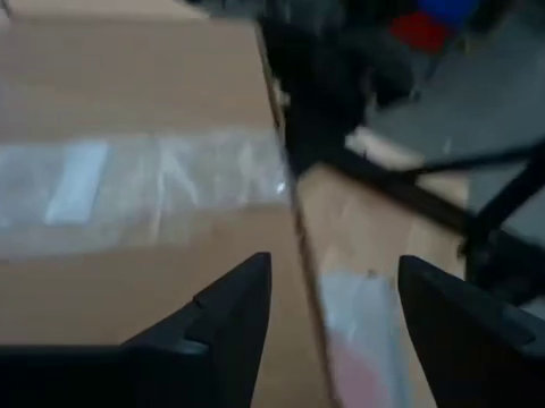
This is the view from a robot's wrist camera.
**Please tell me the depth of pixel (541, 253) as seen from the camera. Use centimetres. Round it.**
Roughly 72 cm from the viewpoint.

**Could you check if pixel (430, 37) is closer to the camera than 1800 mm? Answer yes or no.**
No.

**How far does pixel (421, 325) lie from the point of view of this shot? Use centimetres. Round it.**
It's 9 cm away.

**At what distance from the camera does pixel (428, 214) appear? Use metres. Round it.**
Around 0.71 m.

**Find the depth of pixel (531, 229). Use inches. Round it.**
Close to 84 in.

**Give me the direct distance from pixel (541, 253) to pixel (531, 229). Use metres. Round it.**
Roughly 1.75 m.

